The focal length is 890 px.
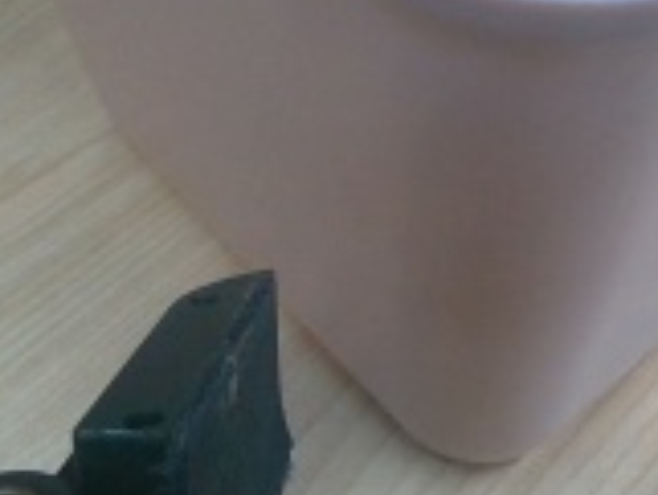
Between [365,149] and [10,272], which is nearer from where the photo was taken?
[365,149]

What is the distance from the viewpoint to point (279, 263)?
0.614 feet

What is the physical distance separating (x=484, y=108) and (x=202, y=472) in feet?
0.138

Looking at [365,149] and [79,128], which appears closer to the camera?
[365,149]

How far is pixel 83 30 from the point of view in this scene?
20.7 cm

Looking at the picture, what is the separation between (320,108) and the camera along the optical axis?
10.8cm

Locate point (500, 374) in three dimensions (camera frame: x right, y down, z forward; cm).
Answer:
(2.8, 2.1, 14.2)

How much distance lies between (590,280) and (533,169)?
39 millimetres

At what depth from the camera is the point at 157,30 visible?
0.166 m

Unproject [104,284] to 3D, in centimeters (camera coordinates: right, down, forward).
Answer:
(-5.2, 0.9, 21.6)

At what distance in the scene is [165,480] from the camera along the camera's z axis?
0.073 metres

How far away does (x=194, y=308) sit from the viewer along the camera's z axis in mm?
99

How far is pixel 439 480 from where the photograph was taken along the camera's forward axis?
0.595 feet

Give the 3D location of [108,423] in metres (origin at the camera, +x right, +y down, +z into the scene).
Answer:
(-0.018, 0.015, 0.075)

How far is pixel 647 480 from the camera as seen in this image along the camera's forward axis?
6.97 inches

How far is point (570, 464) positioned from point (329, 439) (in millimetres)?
52

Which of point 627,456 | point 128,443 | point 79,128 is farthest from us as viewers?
point 79,128

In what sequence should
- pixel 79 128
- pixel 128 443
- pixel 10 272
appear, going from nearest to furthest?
pixel 128 443 < pixel 10 272 < pixel 79 128

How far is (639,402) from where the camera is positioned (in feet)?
0.613

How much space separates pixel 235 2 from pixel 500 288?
49mm

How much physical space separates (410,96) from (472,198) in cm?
1.3

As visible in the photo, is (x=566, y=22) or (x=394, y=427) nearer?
(x=566, y=22)

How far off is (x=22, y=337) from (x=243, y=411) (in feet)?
0.438
